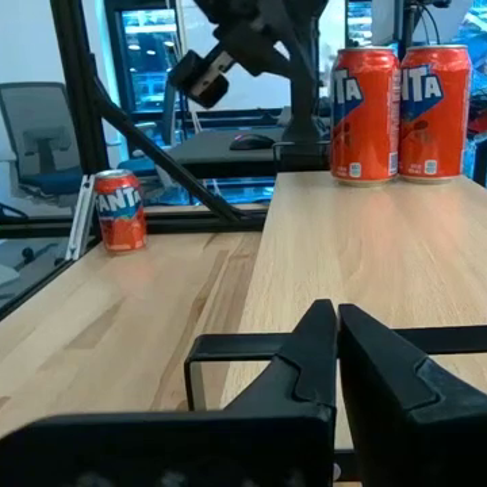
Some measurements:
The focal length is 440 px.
**Looking at the wrist camera feed, what's the up/down separation between the can at (434, 83) and the gripper's pointing line in mm?**
54 up

**What's the camera depth reading for the can at (434, 83) in mm? Just the number.**
388

**Determine the left-right offset of the can at (434, 83) from the fingertips. Use mm.**
106 right

